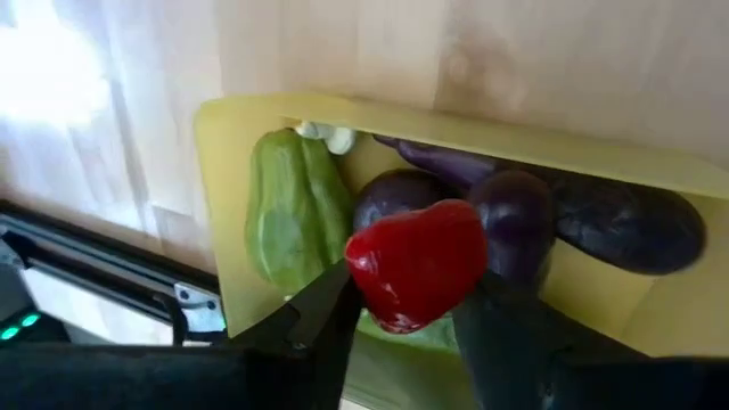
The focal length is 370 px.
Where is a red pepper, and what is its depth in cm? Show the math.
Position in the image: (416, 255)
Edge pixels: (362, 292), (483, 235)
Apparent size = √((483 - 362)² + (292 - 235)²) = 134 px
Actual size ≈ 3.2 cm
Depth = focal length × actual size / apparent size = 370 × 3.2 / 134 = 8.8 cm
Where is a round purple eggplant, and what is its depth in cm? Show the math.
Position in the image: (406, 189)
Edge pixels: (356, 206), (438, 179)
Apparent size = √((438 - 356)² + (206 - 179)²) = 86 px
Actual size ≈ 4.5 cm
Depth = focal length × actual size / apparent size = 370 × 4.5 / 86 = 19.4 cm
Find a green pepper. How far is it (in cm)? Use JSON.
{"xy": [300, 198], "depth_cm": 20.5}
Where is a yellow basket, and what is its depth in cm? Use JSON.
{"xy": [658, 313], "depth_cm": 21.0}
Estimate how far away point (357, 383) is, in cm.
25.7
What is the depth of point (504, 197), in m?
0.14
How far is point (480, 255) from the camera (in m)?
0.09
